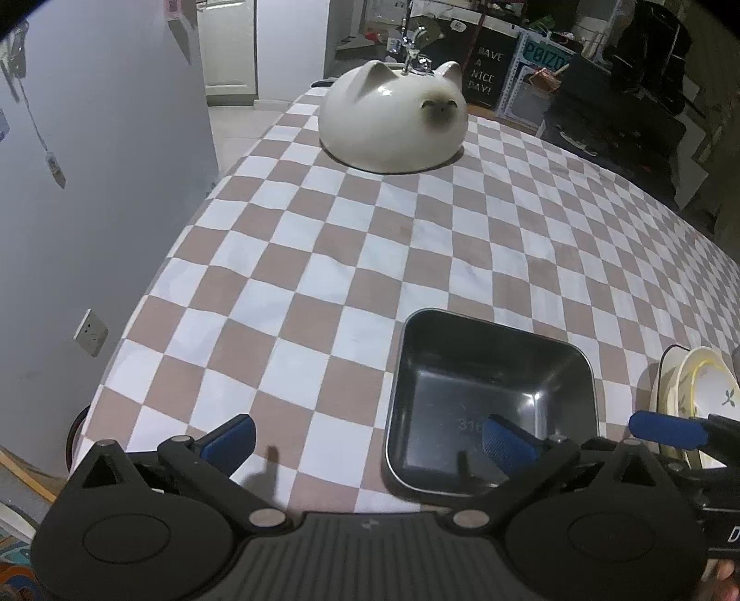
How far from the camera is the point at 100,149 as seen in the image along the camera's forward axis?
480 millimetres

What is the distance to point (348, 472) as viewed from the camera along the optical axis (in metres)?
0.195

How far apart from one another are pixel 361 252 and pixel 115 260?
29.23 inches

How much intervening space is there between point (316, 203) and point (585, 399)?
273mm

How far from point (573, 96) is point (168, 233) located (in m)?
1.949

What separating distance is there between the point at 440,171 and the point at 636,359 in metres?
0.293

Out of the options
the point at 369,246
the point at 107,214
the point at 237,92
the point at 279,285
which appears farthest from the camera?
the point at 237,92

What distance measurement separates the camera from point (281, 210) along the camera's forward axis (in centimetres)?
29.0

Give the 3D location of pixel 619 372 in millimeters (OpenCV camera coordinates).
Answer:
(232, 33, 258)

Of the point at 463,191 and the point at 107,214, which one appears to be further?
the point at 107,214

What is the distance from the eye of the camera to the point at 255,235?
272 millimetres

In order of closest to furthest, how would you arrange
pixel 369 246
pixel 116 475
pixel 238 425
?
pixel 116 475, pixel 238 425, pixel 369 246

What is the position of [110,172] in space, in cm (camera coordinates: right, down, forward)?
(-57.7, -36.8, 54.2)

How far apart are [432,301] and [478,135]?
32.8 centimetres

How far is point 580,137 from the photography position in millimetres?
1246

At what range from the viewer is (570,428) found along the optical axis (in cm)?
19.5

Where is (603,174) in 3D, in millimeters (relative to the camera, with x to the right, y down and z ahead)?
(407, -282, 448)

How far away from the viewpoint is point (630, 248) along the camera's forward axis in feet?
1.170

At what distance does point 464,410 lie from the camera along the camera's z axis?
0.727ft

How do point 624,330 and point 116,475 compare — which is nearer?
point 116,475

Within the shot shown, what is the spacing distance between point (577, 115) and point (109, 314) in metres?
2.131

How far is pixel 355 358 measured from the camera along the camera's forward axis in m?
0.231

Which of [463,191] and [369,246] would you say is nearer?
[369,246]
